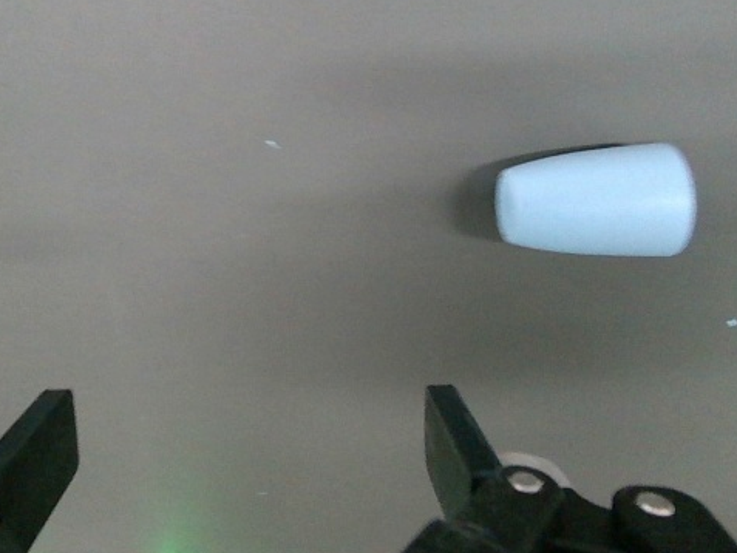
Is the cup positioned to the left or right of the gripper in this frame? Tell me briefly. Relative to my fingers, the cup is on my right.
how far do the fingers have to go forward to get to the cup
(in centimeters) Tell me briefly. The approach-axis offset between the TCP and the cup is 21.8 centimeters.
